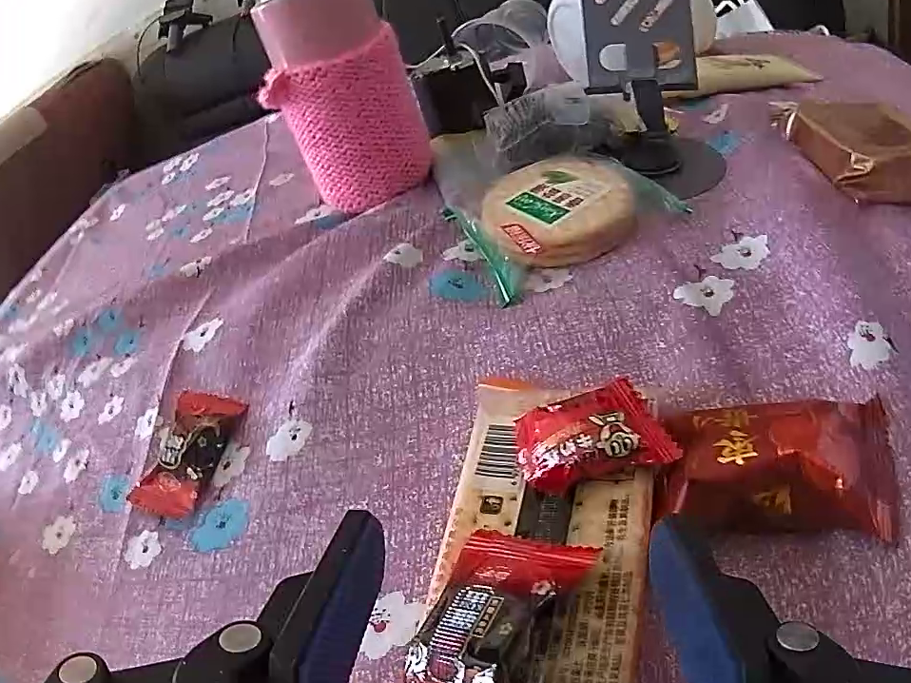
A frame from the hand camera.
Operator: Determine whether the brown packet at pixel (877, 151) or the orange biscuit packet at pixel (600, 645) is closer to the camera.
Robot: the orange biscuit packet
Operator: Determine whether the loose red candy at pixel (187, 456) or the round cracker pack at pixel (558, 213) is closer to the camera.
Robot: the loose red candy
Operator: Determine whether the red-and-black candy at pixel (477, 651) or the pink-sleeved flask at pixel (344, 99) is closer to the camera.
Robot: the red-and-black candy
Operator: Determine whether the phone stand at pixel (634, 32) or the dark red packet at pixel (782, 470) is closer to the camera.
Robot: the dark red packet
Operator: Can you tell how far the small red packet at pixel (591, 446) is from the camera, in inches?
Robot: 5.9 in
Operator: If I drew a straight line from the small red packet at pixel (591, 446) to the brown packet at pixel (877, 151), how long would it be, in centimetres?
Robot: 21.4 cm
